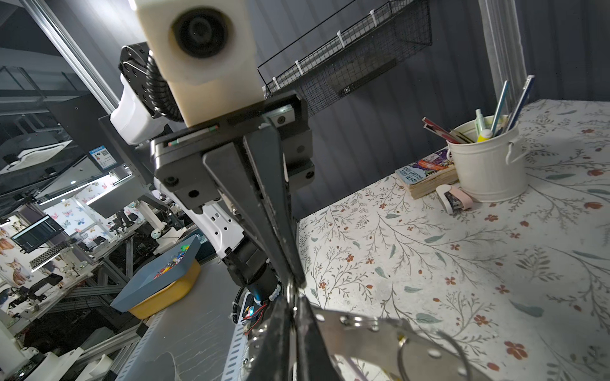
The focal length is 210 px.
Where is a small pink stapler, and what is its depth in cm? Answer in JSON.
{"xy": [454, 199], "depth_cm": 40.2}
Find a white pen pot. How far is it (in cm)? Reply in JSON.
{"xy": [490, 165], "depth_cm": 34.9}
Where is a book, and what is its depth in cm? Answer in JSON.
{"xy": [430, 172], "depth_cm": 48.9}
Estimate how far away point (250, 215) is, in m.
0.11
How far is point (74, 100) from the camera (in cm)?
68.2
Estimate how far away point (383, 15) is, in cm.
53.9
